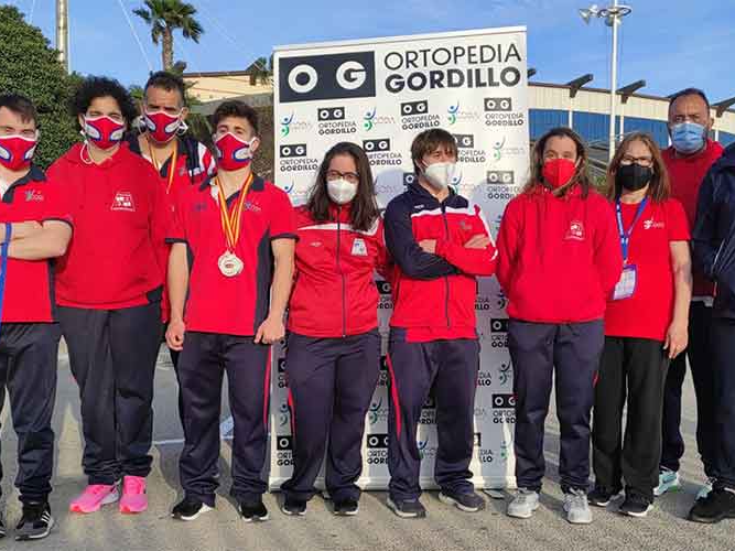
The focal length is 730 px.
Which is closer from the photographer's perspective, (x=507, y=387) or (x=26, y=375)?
(x=26, y=375)

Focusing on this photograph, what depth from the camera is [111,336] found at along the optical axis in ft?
14.0

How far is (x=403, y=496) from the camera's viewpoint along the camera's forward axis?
14.0 feet

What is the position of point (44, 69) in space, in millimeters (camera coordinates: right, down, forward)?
(-8055, -5135, 18475)

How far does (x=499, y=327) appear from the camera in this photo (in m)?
4.86

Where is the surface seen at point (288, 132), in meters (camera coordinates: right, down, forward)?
(-0.55, -0.99, 5.08)

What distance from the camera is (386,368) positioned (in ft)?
15.6

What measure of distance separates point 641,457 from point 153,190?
129 inches

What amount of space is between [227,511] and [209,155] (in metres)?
2.20

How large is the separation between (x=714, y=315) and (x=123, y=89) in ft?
12.3

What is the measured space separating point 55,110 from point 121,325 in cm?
1630

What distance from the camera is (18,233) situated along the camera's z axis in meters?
3.86

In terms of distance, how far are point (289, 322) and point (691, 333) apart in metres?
2.48

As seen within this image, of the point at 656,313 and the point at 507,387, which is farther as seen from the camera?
the point at 507,387

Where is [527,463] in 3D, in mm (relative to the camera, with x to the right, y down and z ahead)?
(924, 1085, 4162)

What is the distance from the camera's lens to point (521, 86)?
4826 mm

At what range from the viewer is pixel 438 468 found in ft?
14.6

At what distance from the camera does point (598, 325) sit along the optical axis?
13.2 feet

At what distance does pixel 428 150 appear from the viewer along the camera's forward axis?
168 inches

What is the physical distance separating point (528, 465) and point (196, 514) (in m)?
1.93

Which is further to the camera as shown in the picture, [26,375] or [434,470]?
[434,470]
